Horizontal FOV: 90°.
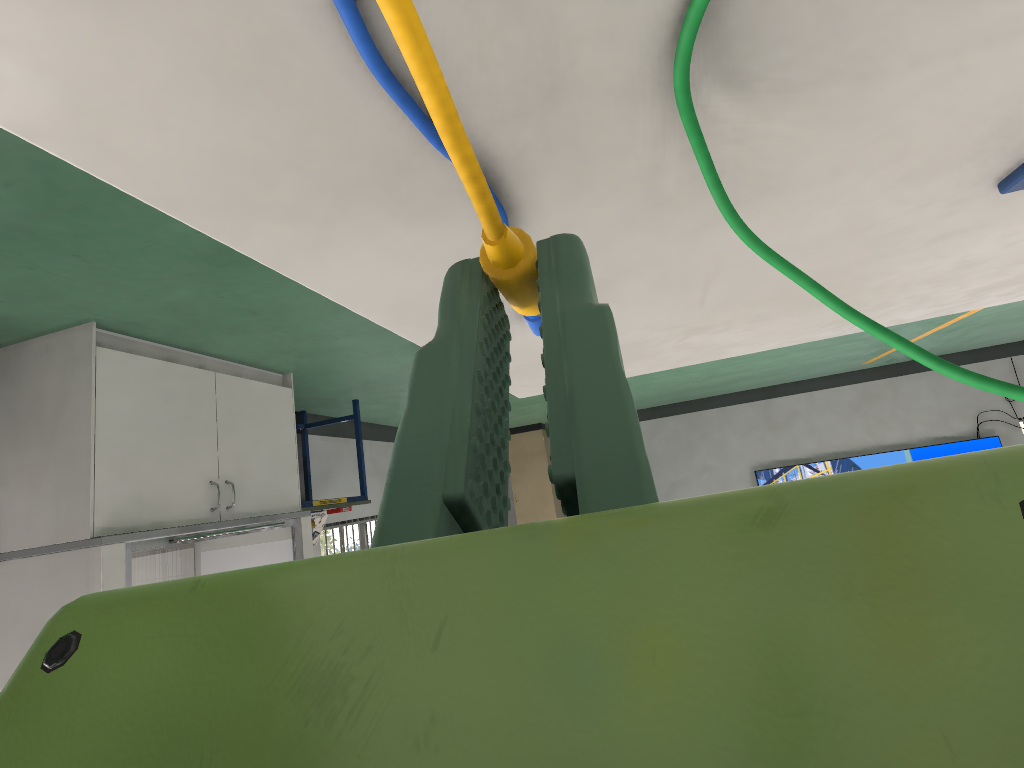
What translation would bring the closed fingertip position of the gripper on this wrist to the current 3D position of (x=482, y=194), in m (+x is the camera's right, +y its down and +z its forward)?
(-0.008, 0.002, -0.050)

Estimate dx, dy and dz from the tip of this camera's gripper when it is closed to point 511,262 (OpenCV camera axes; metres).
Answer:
(-0.003, 0.010, -0.030)

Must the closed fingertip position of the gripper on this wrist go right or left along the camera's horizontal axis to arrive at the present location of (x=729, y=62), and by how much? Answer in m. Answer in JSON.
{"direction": "right", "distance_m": 0.056}

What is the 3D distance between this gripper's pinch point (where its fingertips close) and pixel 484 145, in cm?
4.0

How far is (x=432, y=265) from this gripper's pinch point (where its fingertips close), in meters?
0.096

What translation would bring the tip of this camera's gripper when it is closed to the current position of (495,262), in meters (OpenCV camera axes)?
(-0.006, 0.010, -0.030)

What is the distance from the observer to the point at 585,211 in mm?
202

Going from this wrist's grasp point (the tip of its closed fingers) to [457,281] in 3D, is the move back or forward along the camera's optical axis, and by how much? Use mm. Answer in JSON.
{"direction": "back", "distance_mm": 26}

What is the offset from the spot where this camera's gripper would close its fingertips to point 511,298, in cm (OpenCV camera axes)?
(-0.3, 1.5, -1.3)

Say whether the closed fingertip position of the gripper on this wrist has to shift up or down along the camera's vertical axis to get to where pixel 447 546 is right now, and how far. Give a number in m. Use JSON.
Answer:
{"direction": "down", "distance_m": 0.053}

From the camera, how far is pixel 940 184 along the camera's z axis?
0.741 feet

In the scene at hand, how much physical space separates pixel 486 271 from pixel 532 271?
0.034ft

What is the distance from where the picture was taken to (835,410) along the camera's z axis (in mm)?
7307

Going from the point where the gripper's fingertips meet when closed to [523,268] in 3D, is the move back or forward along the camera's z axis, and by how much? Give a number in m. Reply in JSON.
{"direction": "back", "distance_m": 0.028}

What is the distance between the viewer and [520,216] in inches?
7.82

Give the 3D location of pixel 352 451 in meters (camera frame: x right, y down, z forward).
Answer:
(-1.569, 0.664, 5.024)

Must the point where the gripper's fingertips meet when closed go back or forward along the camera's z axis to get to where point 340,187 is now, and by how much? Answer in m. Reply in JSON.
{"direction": "forward", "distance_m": 0.023}

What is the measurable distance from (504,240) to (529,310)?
1.38 inches

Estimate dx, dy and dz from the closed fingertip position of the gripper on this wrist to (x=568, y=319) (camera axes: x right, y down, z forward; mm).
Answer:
(8, 25, -49)
